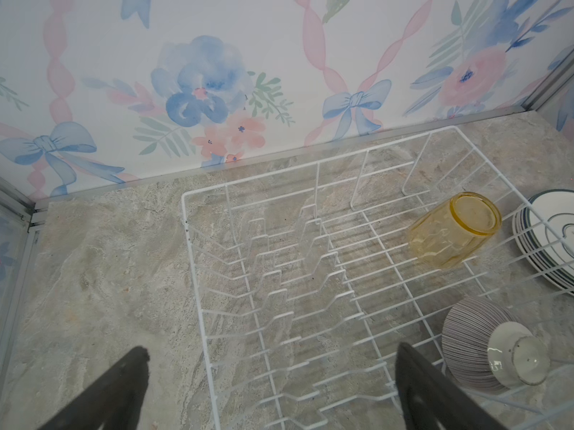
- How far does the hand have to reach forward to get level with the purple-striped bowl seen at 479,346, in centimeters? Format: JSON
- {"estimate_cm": 12.7}
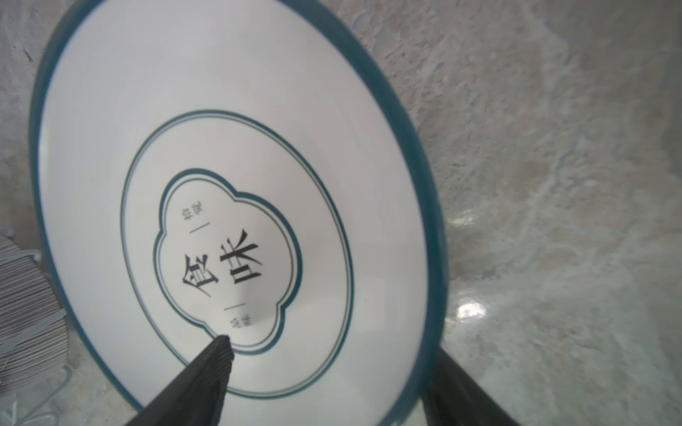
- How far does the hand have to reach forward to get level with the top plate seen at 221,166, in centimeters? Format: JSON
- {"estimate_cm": 3.4}
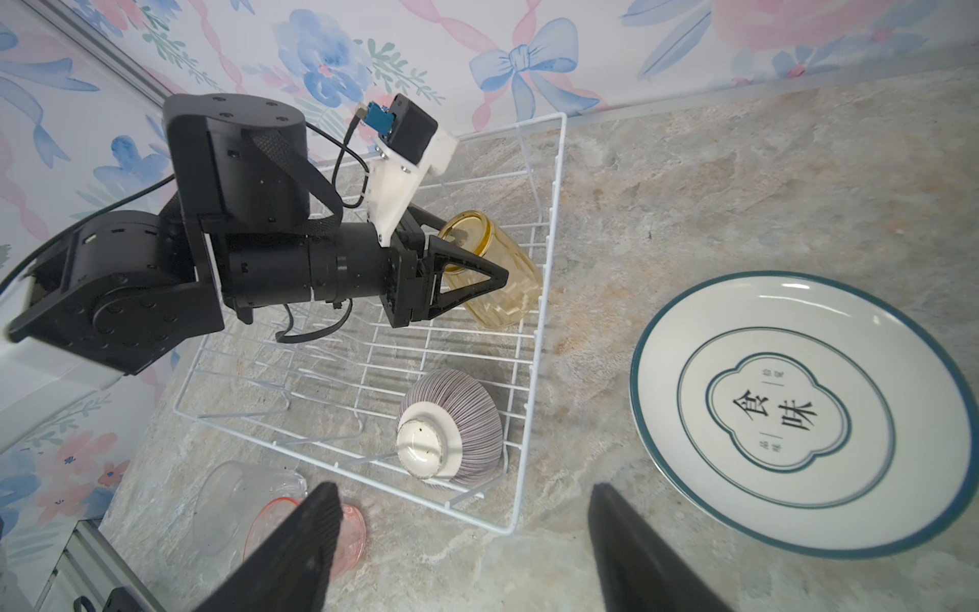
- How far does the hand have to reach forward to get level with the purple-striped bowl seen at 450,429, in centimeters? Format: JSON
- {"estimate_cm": 16.2}
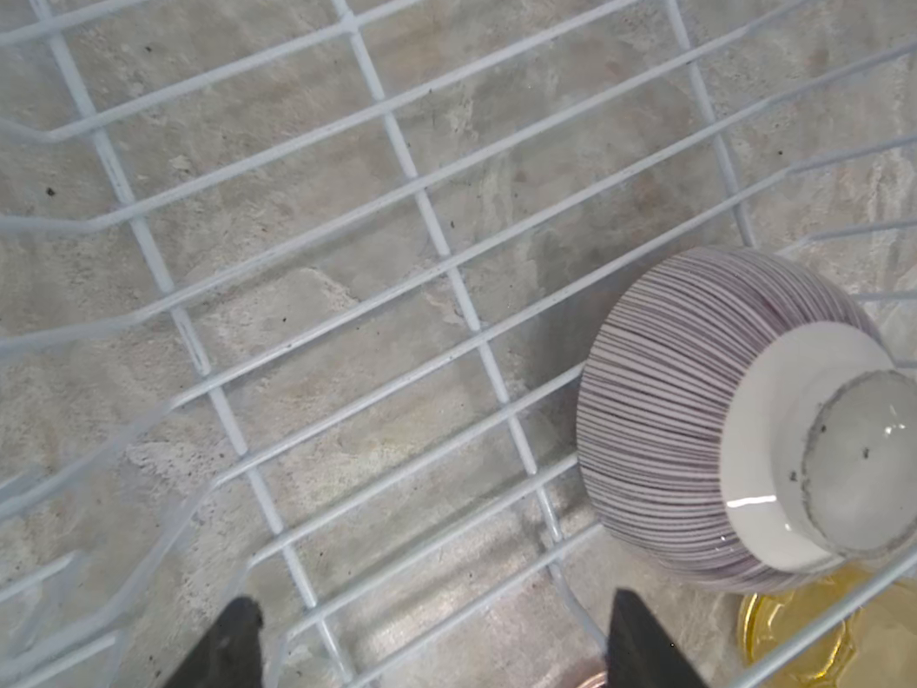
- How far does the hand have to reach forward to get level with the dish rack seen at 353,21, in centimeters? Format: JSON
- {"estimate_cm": 13.4}
